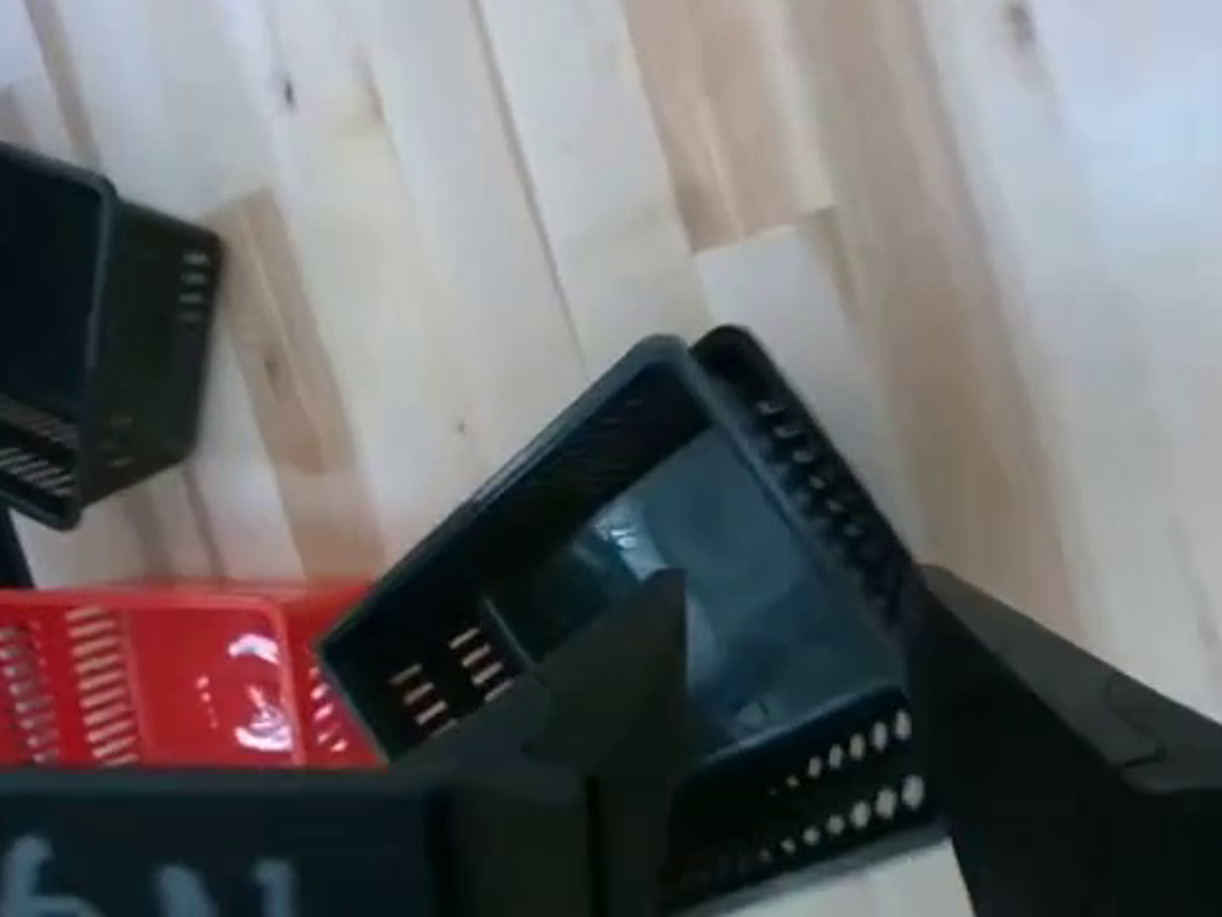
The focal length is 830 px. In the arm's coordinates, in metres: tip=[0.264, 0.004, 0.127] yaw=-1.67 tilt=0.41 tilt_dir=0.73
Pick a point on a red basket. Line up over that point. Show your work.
Red basket: at (156, 676)
Going straight down, the gripper lands at: (896, 483)
Error right in the picture: about -0.298 m
Error up in the picture: about -0.091 m
Picture right, in the arm's axes = (cos(yaw), sin(yaw)) = (cos(-1.67), sin(-1.67)) = (-0.099, -0.995)
Picture up, in the arm's axes = (-sin(yaw), cos(yaw)) = (0.995, -0.099)
Move = error right * picture right + error up * picture up = -0.298 * (-0.099, -0.995) + (-0.091) * (0.995, -0.099) = (-0.061, 0.306) m
Target = tip + move = (0.264, 0.004) + (-0.061, 0.306) = (0.203, 0.310) m
Distance to move = sqrt((-0.061)^2 + 0.306^2) = 0.312 m
Lined up already (within 0.02 m)? 0.312 >= 0.02, so no
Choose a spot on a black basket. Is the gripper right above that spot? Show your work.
Black basket: at (54, 281)
Going straight down, the gripper lands at: (896, 483)
Error right in the picture: about -0.329 m
Error up in the picture: about 0.071 m
Picture right, in the arm's axes = (cos(yaw), sin(yaw)) = (cos(-1.67), sin(-1.67)) = (-0.099, -0.995)
Picture up, in the arm's axes = (-sin(yaw), cos(yaw)) = (0.995, -0.099)
Move = error right * picture right + error up * picture up = -0.329 * (-0.099, -0.995) + 0.071 * (0.995, -0.099) = (0.103, 0.320) m
Target = tip + move = (0.264, 0.004) + (0.103, 0.320) = (0.367, 0.324) m
Distance to move = sqrt(0.103^2 + 0.320^2) = 0.336 m
Lined up (within 0.02 m)? 0.336 >= 0.02, so no
